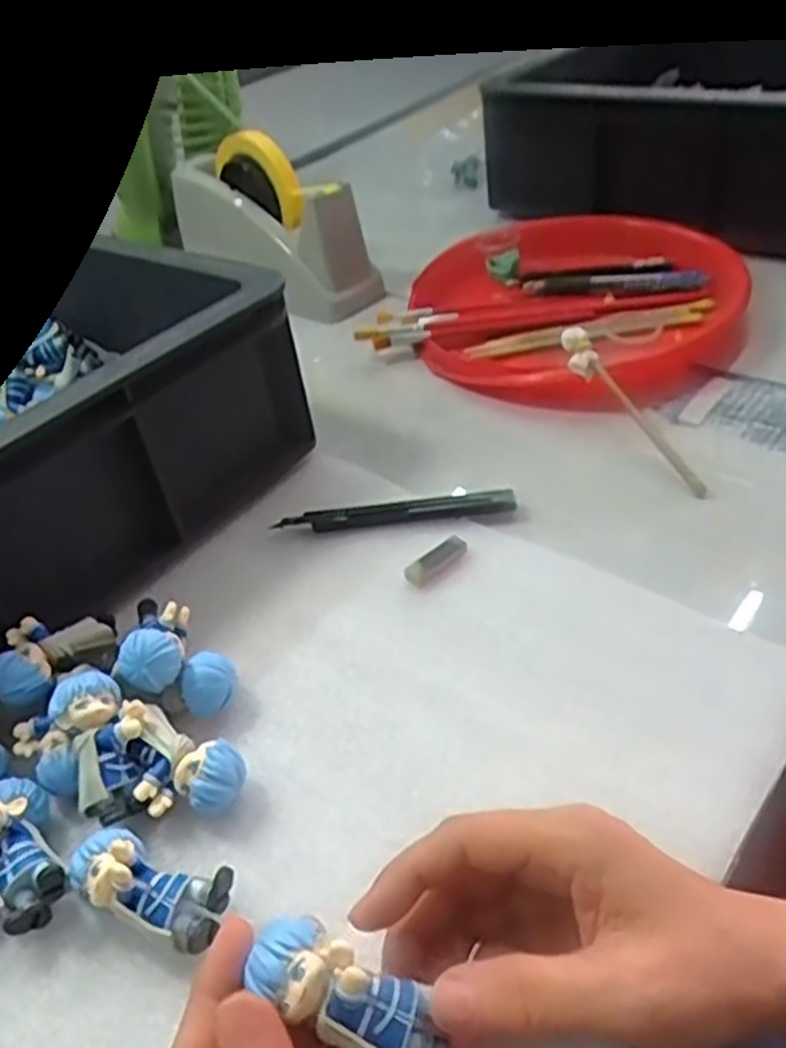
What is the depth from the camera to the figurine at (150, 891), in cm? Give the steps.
Edges: (70, 860), (222, 915)
Real span parallel to the image plane ≈ 6.0 cm
Span in the image = √((222 − 70)² + (915 − 860)²) = 162 px
Focal length ≈ 820 px
Distance from the camera = focal length × real span / span in the image = 820 × 6.0 / 162 = 30.4 cm
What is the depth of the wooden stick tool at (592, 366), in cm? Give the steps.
Edges: (566, 328), (696, 497)
Real span parallel to the image plane ≈ 12.9 cm
Span in the image = √((696 − 566)² + (497 − 328)²) = 213 px
Distance from the camera = focal length × real span / span in the image = 820 × 12.9 / 213 = 49.7 cm
